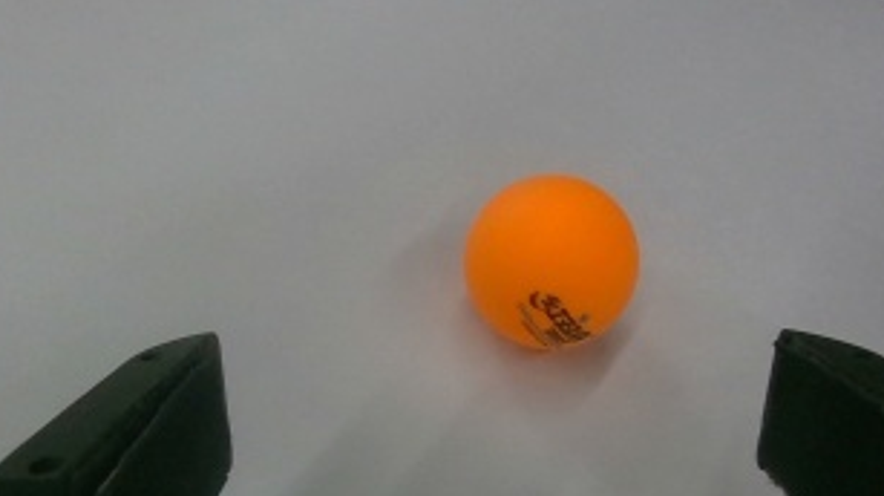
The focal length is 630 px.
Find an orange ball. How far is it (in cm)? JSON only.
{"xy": [551, 243], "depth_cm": 12.9}
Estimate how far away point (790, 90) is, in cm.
23.5
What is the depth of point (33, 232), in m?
0.16
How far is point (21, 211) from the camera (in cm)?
16.3
